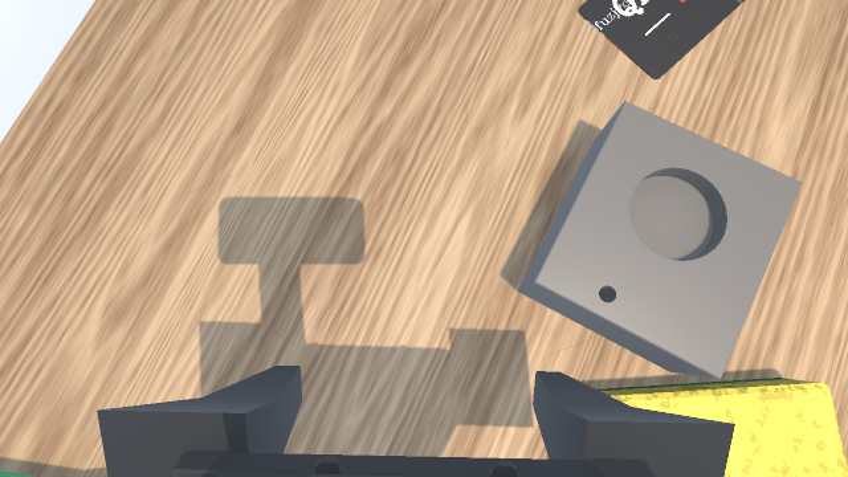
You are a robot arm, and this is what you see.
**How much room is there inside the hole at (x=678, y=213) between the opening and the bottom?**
~10 mm

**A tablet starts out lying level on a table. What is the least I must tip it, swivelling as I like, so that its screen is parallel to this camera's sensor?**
~12 deg

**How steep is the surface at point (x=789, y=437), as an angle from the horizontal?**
~0 deg

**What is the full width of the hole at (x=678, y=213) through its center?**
~36 mm

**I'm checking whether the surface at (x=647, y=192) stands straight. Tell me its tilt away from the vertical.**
~90 deg

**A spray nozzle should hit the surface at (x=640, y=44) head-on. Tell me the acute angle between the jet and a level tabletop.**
~90 deg

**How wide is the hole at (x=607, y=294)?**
~6 mm

